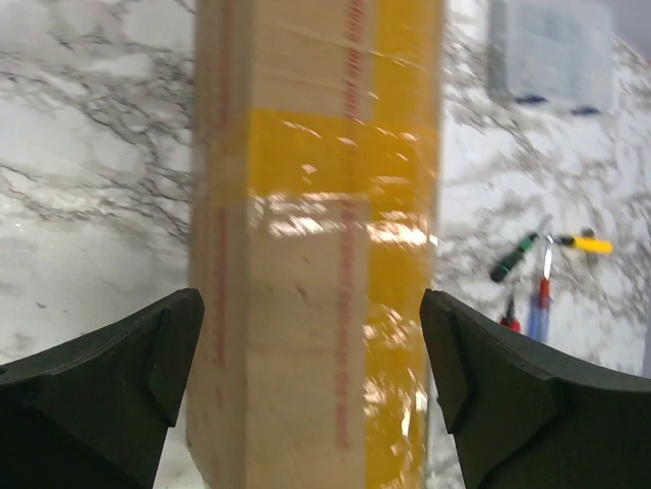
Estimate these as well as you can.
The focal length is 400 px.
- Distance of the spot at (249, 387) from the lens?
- About 0.193 meters.
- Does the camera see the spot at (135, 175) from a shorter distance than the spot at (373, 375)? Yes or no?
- No.
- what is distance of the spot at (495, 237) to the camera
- About 0.489 meters.
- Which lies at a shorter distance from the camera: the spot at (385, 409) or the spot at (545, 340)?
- The spot at (385, 409).
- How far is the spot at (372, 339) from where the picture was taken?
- About 0.227 meters.
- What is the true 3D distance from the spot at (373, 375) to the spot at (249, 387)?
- About 0.073 meters.
